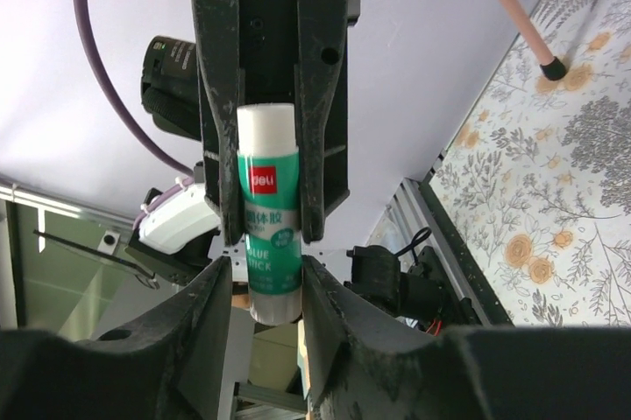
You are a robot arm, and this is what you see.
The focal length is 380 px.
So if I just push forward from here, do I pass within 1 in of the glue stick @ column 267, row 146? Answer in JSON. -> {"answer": false}
